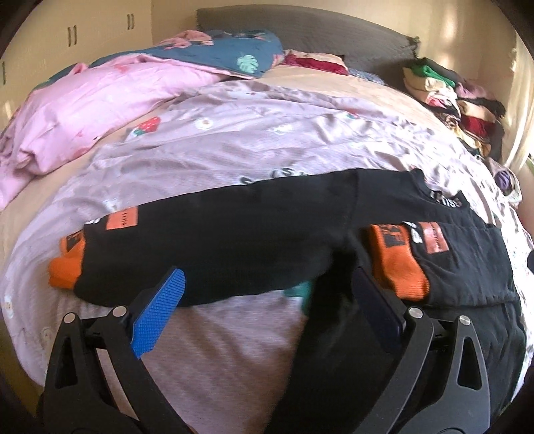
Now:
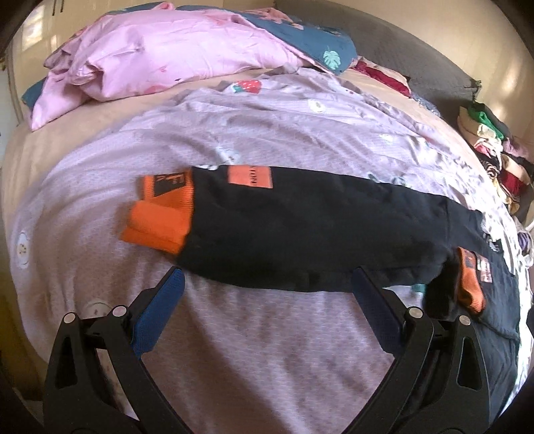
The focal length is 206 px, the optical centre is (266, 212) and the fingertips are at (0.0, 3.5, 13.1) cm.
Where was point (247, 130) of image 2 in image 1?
[133, 174]
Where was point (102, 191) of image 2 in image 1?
[43, 254]
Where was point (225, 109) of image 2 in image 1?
[122, 159]
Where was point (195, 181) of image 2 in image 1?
[85, 235]
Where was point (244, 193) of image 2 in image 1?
[116, 234]
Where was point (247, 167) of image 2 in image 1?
[121, 212]
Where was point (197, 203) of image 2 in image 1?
[86, 251]
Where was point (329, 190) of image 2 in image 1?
[185, 210]
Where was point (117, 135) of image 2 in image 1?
[49, 207]
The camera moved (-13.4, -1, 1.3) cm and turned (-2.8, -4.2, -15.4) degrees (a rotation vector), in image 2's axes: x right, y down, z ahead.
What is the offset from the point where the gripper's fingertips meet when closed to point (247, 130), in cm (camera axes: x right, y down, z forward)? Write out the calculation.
In image 1: (133, 174)
Lens distortion: too large to triangulate
Depth by eye: about 25.3 cm
Right of the camera: about -2.5 cm
Down from the camera: about -10.8 cm
From the fingertips = (right, down, depth) - fingertips = (-2.5, -10.8, 25.3) - (0.0, 3.5, 13.1) = (-2.5, -14.3, 12.2) cm
If I closed now, would that point be between the fingertips? no
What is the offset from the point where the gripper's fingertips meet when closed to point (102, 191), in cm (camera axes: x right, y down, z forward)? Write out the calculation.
In image 1: (43, 254)
Lens distortion: too large to triangulate
Depth by eye: about 15.3 cm
Right of the camera: about -15.9 cm
Down from the camera: about -2.1 cm
From the fingertips = (right, down, depth) - fingertips = (-15.9, -2.1, 15.3) - (0.0, 3.5, 13.1) = (-15.9, -5.6, 2.2) cm
If I closed now, would that point be between the fingertips? no
